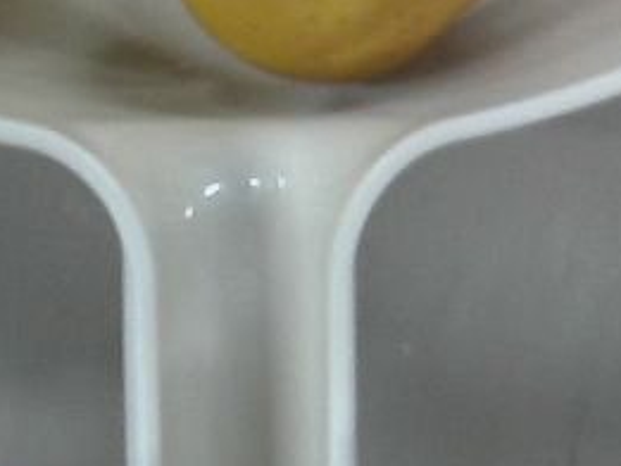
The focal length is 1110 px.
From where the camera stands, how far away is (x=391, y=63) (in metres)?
0.19

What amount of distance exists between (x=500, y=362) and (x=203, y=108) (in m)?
0.14

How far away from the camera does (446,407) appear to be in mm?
289

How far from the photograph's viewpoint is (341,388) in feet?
0.45

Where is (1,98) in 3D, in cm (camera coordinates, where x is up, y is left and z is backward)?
(1.9, 4.3, -15.4)

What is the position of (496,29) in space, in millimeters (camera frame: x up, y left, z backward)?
(33, -30, -194)

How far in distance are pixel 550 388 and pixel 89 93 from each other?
16.0cm

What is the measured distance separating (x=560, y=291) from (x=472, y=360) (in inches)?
1.09

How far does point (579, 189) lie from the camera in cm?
29.1

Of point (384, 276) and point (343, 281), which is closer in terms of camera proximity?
point (343, 281)

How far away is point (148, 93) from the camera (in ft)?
0.60

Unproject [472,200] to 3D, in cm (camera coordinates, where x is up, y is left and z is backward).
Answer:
(0.8, -4.0, -28.9)

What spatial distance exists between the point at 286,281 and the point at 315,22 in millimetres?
54

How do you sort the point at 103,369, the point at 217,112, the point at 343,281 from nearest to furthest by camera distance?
the point at 343,281
the point at 217,112
the point at 103,369

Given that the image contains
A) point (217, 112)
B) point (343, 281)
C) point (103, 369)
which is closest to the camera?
point (343, 281)

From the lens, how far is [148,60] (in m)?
0.19

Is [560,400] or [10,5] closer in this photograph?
[10,5]

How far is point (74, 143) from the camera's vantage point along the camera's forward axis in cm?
13.2

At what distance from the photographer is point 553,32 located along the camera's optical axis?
18.8cm

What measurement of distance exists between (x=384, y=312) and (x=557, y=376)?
0.05 m

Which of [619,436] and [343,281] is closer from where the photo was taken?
[343,281]

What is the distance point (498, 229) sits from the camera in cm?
29.0

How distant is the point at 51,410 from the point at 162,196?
0.513 ft
